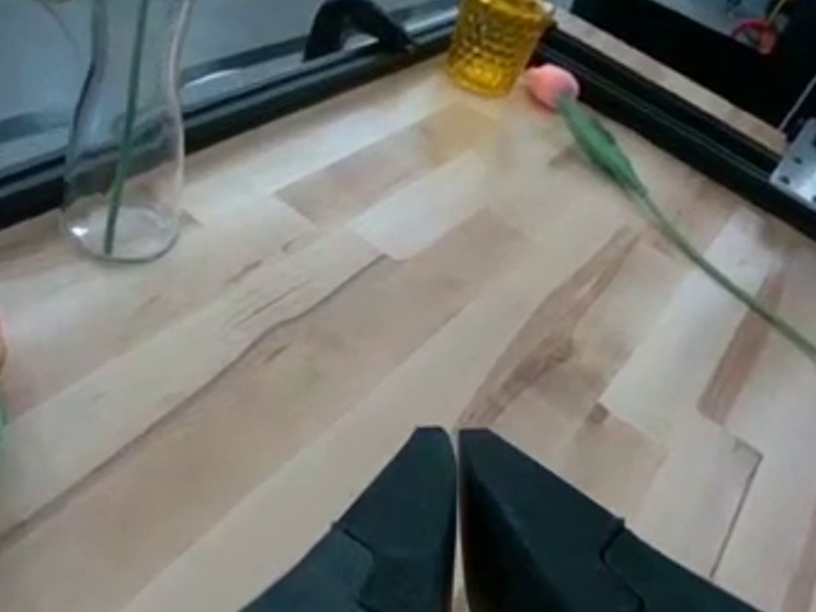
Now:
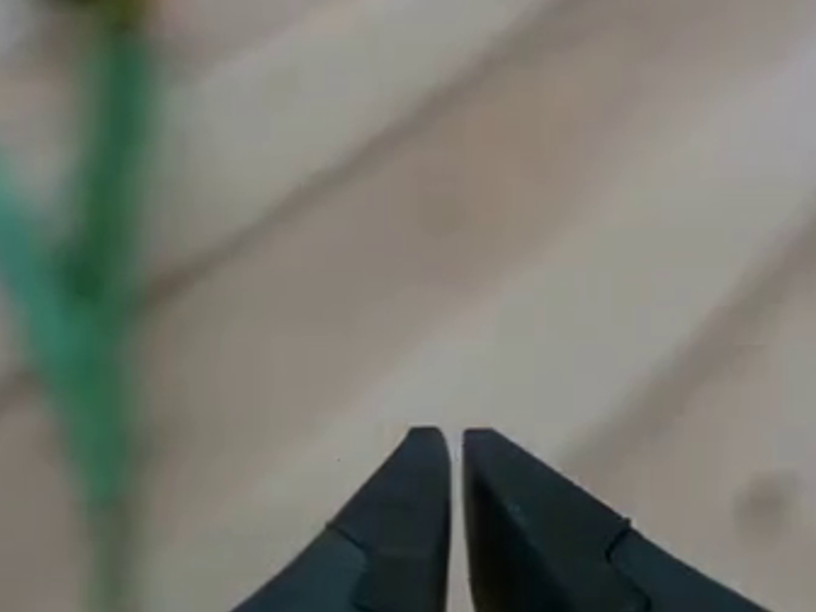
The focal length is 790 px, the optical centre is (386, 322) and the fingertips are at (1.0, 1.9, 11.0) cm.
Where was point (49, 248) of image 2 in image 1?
out of view
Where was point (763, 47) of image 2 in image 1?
[409, 337]
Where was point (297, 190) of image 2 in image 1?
[97, 465]
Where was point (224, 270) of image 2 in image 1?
[49, 519]
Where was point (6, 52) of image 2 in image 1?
out of view
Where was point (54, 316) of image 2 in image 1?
out of view
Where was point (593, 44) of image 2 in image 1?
[290, 353]
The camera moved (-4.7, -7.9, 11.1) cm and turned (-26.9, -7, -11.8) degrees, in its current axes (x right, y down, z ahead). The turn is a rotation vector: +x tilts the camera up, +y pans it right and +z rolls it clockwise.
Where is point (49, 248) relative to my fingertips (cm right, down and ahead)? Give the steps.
In image 1: out of view, so can't triangulate
Estimated depth ~ 17.2 cm
Right of the camera = (x - centre x) * depth / focal length = (49 - 386) * 17.2 / 790 = -7.3 cm
Down from the camera = (y - centre y) * depth / focal length = (248 - 322) * 17.2 / 790 = -1.6 cm
Offset = (right, down, depth) - fingertips = (-7.3, -1.6, 17.2) - (1.0, 1.9, 11.0) = (-8.3, -3.5, 6.2) cm
Would the fingertips close on that exact spot? no
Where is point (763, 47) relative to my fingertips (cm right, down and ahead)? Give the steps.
In image 1: (409, 337)
Lens distortion: small
Without the rotation = (409, 337) rotated by (26.9, 7, 11.8) degrees = (553, -44)
Disparity in x = 553 - 763 = -210 px
Pixels from centre = 553 - 386 = 167 px
Depth = (focal length * move right - pixels from centre * move ahead) / disparity = (790 * (-4.7) - 167 * 11.1) / (-210) = (-3713 - 1853.7) / (-210) = -5566.7 / (-210) = 26.5 cm
Right of the camera ~ 12.8 cm
Down from the camera ~ -9.3 cm
Offset = (right, down, depth) - fingertips = (12.8, -9.3, 26.5) - (1.0, 1.9, 11.0) = (11.8, -11.2, 15.5) cm
Would the fingertips close on that exact spot? no
